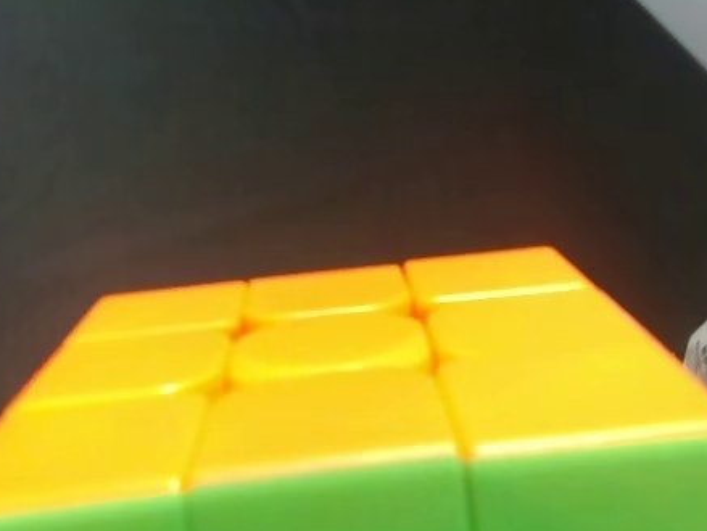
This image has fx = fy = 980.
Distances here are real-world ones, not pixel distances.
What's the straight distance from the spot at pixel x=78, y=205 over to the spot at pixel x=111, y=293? About 0.041 m, straight-line.
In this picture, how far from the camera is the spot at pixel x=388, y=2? Depth: 0.462 m.
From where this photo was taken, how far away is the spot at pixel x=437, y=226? The spot at pixel x=437, y=226 sits about 0.399 m away.
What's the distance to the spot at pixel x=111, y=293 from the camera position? I'd say 0.352 m.
